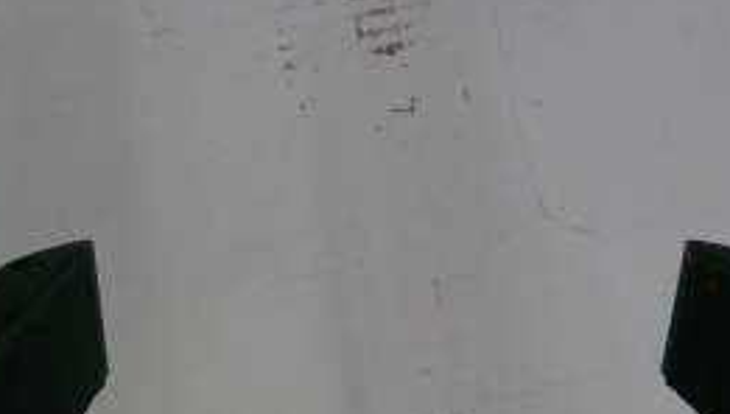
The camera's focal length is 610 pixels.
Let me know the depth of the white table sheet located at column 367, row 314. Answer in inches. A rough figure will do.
about 12 in

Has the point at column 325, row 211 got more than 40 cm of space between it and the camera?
no

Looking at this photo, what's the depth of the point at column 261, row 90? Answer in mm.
about 311 mm

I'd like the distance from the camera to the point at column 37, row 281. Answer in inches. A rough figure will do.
about 3 in

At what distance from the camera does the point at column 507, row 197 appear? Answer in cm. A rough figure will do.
about 32 cm

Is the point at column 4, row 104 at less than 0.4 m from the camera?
yes

